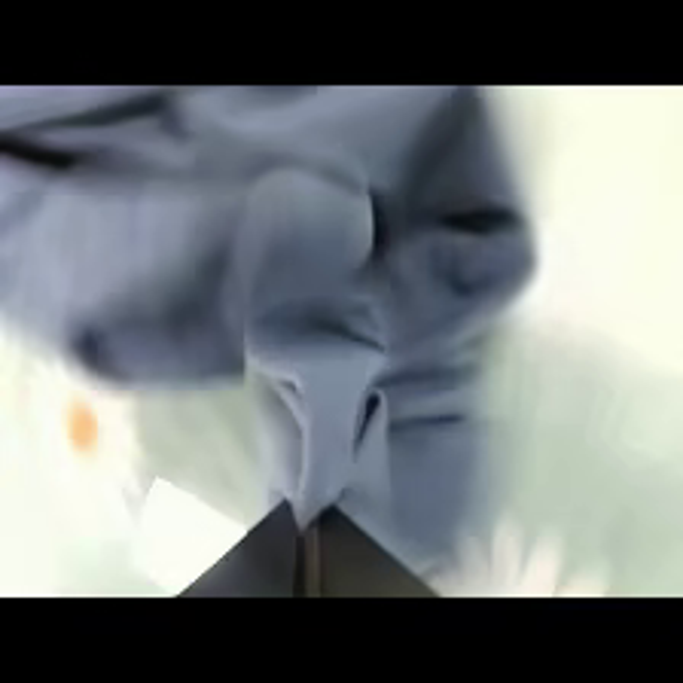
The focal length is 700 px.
> Which is closer to where the photo was taken from, the spot at pixel (117, 571) or the spot at pixel (617, 236)?
A) the spot at pixel (617, 236)
B) the spot at pixel (117, 571)
A
> Tell me how far into the scene the spot at pixel (532, 138) sits, measured from the camera.
A) 55.6 cm
B) 26.5 cm
C) 6.0 cm
D) 12.6 cm
B
> Estimate the real-world distance between the spot at pixel (562, 574) and the spot at pixel (437, 257).
A) 21.7 cm
B) 13.9 cm
B
> If I'm looking through this camera, how far away is the spot at pixel (626, 400)?
A) 25.5 cm
B) 79.4 cm
C) 45.0 cm
A
> How far away does the spot at pixel (437, 257) sit from the point where this was shot?
A) 7.8 cm
B) 15.2 cm
C) 29.3 cm
D) 56.7 cm
C
